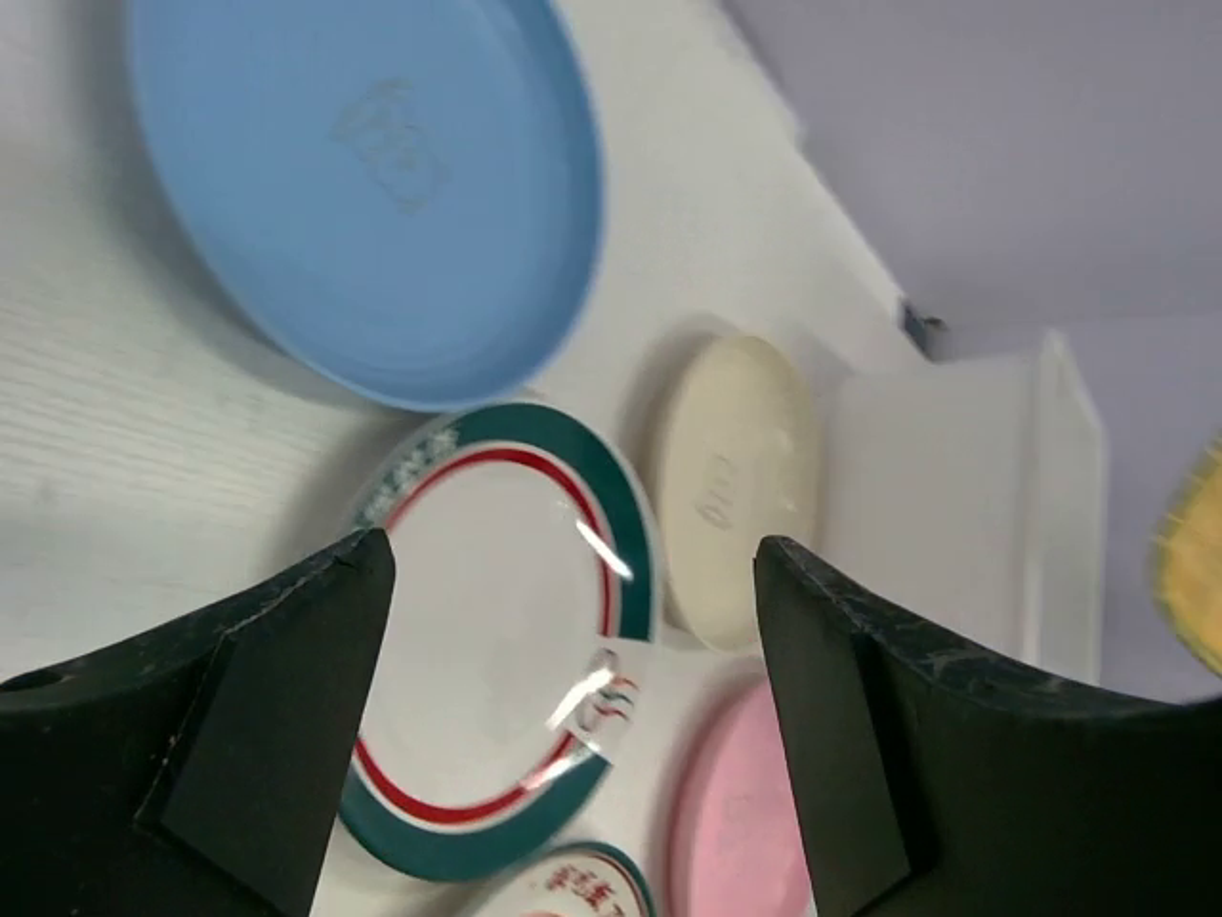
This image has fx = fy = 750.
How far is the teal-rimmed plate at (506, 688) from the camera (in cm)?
31.4
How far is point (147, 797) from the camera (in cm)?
7.1
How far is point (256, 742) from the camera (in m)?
0.093
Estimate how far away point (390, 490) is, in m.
0.271
